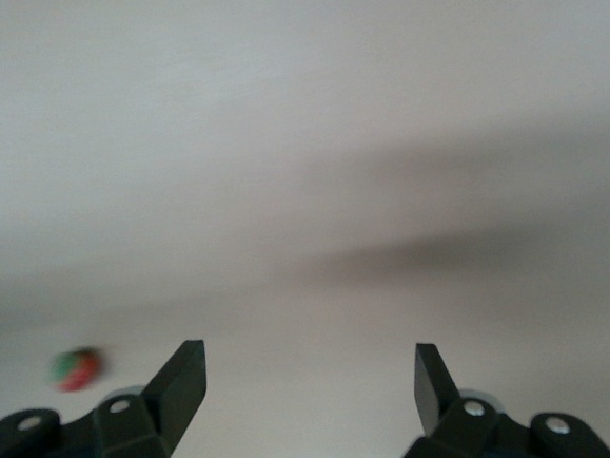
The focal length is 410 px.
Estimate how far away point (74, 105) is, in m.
0.308
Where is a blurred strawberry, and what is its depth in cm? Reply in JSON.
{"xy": [77, 369], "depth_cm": 35.1}
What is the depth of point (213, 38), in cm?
29.1
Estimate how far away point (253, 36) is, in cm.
28.9
